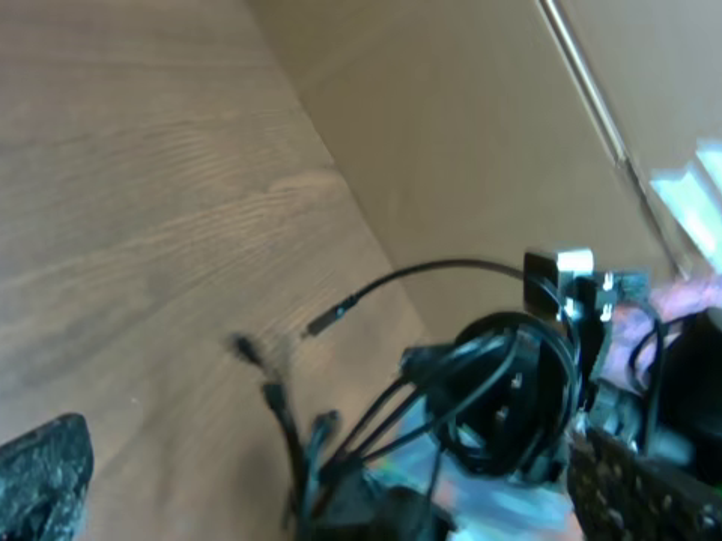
> If I'm looking through this camera, how far away is point (x=412, y=113)?
0.869 meters
> How far are point (x=340, y=404) and point (x=182, y=436) from each other?
0.263 meters
> Depth of point (x=340, y=404) from the viewer?
0.680 meters
> I need the depth offset of point (x=321, y=172) relative to point (x=182, y=436), please.
0.426 meters
